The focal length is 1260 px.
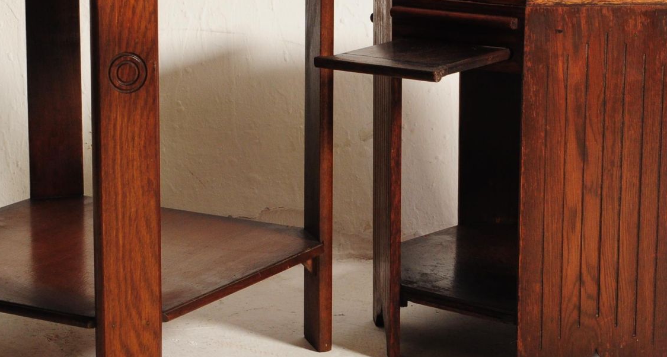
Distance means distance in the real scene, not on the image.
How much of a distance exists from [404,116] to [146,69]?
4.65ft

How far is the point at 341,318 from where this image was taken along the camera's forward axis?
2937 millimetres

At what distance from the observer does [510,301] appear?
8.22 ft

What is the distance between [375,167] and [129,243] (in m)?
0.73

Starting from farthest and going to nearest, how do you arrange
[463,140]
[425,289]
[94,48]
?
[463,140]
[425,289]
[94,48]

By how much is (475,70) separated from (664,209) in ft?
2.34

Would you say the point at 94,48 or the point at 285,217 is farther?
the point at 285,217

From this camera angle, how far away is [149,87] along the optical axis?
2.11 m

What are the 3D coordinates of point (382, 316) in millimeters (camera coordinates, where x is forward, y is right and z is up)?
(2839, 111, -311)

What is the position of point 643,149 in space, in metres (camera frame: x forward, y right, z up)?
(2.34, 0.58, 0.05)

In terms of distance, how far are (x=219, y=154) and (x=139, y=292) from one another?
1289 millimetres

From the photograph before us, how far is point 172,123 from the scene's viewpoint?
3.41 m

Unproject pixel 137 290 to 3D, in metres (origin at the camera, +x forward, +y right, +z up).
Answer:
(2.17, -0.34, -0.19)

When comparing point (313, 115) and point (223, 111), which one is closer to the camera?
point (313, 115)

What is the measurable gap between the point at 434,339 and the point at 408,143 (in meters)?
0.81

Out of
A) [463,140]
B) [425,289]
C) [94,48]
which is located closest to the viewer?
[94,48]

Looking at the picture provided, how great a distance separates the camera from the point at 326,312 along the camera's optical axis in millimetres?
2693

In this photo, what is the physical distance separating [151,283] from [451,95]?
1.44m

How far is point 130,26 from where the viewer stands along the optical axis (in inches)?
81.7

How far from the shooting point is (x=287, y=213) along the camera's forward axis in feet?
11.4

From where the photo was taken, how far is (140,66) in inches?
82.6

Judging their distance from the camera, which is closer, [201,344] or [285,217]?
[201,344]

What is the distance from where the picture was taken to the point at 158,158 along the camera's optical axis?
2147mm
